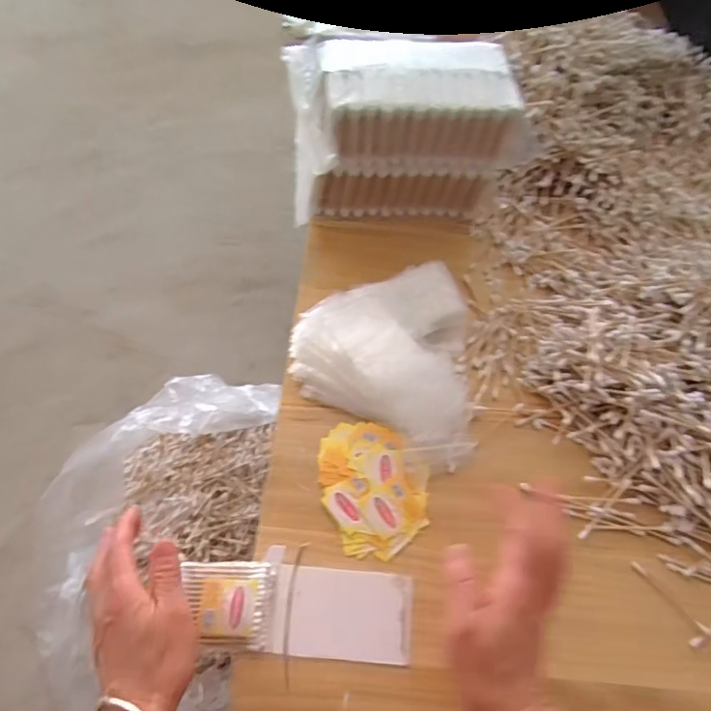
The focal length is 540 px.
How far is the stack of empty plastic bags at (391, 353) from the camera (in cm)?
50.0
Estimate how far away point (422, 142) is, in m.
0.511
